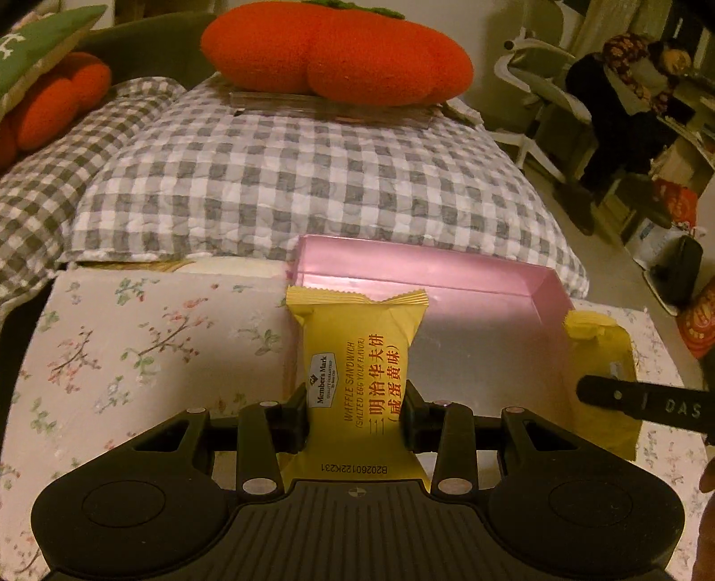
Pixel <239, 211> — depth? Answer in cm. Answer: 26.1
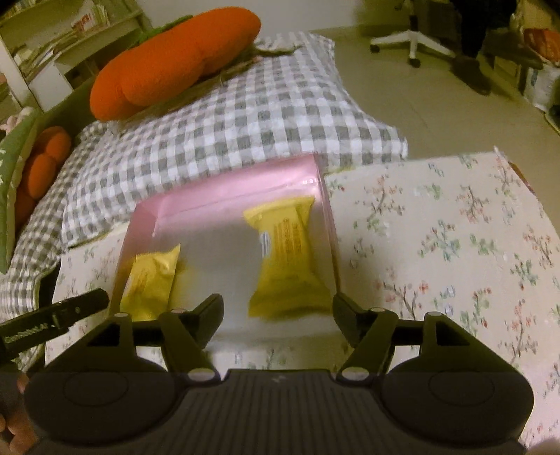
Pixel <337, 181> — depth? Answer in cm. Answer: 30.7
